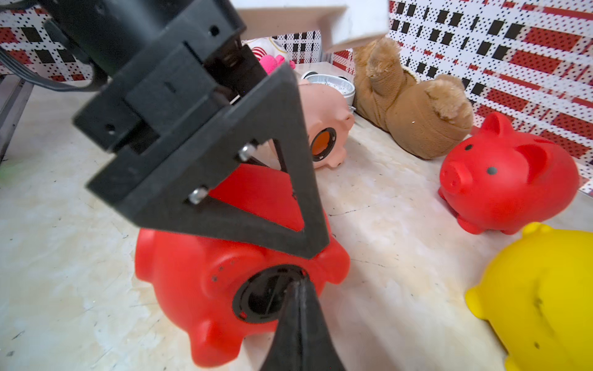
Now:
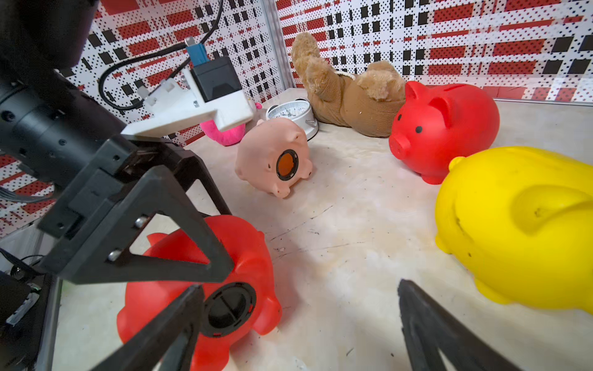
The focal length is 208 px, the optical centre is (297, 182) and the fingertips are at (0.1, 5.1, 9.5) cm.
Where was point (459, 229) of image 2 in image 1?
[535, 312]
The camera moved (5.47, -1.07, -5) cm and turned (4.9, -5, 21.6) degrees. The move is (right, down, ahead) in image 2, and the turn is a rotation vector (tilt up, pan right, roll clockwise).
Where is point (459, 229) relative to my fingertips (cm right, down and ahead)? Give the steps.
Same point in image 1: (535, 312)
Lens distortion: small
Corrected for the turn = (535, 312) rotated by (-4.9, 5, -21.6) degrees = (636, 236)
Parallax in x = 636 - 459 = 177 px
Pixels from centre = 636 - 297 = 339 px
Depth = (focal length * move right - pixels from centre * move ahead) / parallax = (208 * 5.47 - 339 * (-5)) / 177 = (1137.76 - (-1695)) / 177 = 2832.76 / 177 = 16.0 cm
Right of the camera ≈ 12.4 cm
Down from the camera ≈ 3.4 cm
From the fingertips = (right, down, depth) - fingertips = (12.4, 3.4, 16.0) - (0.1, 5.1, 9.5) = (12.3, -1.7, 6.5) cm
Between the fingers? no
